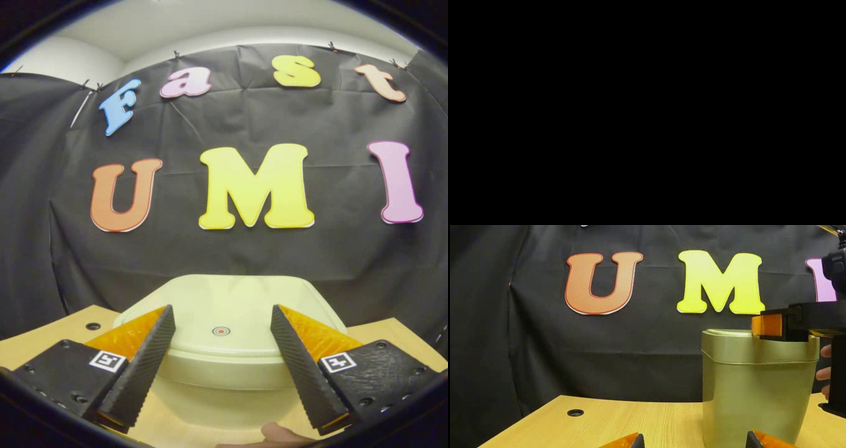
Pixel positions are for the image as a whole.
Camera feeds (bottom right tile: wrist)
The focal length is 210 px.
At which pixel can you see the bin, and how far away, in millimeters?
[755,397], 252 millimeters

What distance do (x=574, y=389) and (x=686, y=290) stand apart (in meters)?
0.591

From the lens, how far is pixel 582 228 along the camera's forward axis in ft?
2.558

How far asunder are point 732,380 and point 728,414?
61 mm

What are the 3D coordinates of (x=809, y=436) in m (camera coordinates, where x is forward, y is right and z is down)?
(0.313, 0.351, 0.261)

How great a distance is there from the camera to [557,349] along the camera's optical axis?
735 millimetres

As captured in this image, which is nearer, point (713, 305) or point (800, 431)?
point (800, 431)

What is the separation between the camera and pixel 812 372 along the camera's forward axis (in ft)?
0.813

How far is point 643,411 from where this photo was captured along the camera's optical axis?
1.886 feet

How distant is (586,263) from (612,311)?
0.255m

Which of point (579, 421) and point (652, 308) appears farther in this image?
point (652, 308)

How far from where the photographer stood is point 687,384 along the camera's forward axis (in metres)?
0.715

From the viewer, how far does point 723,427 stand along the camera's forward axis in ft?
0.880

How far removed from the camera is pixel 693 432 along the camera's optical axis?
43.1 centimetres

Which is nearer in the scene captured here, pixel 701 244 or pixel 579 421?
pixel 579 421

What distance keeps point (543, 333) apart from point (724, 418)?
2.354 feet

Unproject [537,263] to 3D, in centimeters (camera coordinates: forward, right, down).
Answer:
(76.4, -49.6, -35.5)

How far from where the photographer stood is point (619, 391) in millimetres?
723
